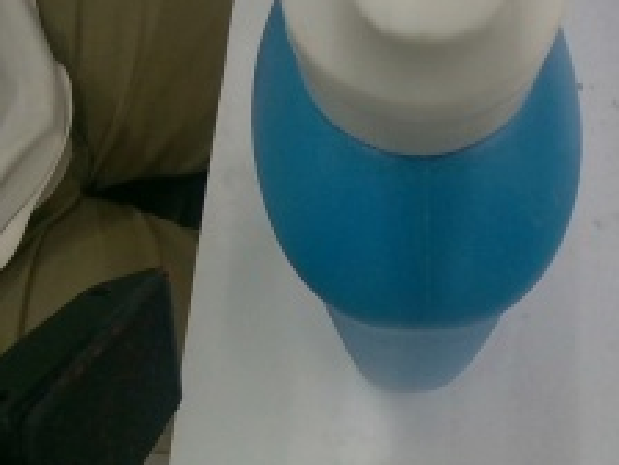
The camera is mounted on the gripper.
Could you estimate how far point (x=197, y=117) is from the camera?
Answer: Around 17.5 inches.
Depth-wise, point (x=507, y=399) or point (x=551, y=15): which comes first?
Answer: Point (x=551, y=15).
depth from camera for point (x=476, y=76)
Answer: Around 2.4 inches.
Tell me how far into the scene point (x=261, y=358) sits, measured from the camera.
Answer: Around 9.6 inches.
